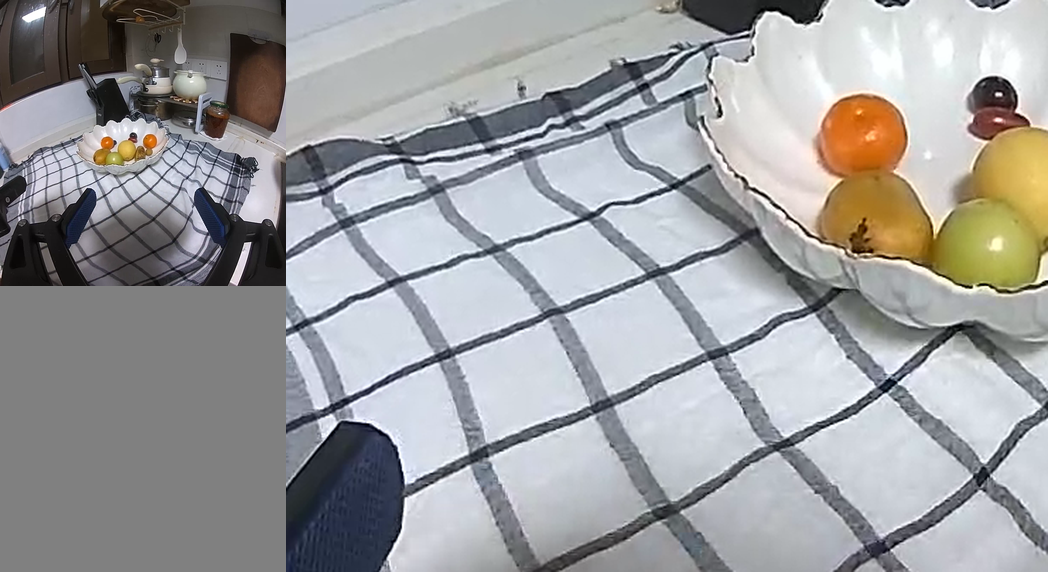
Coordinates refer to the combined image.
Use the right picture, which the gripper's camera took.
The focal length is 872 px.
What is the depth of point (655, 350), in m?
0.374
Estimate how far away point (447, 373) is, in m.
0.359
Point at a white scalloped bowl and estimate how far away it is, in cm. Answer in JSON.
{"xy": [770, 99], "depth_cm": 47.7}
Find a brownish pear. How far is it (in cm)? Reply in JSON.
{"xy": [876, 217], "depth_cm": 37.8}
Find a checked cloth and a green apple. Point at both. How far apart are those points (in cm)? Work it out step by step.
Checked cloth: pixel (627, 493), depth ≈ 31.1 cm
Green apple: pixel (988, 244), depth ≈ 36.0 cm
Offset in the image plane ≈ 17.2 cm
Depth offset = 36.0 − 31.1 = 4.9 cm
Distance = √(offset in the image plane² + depth offset²) = √(17.2² + 4.9²) = 17.9 cm
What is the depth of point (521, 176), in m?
0.482
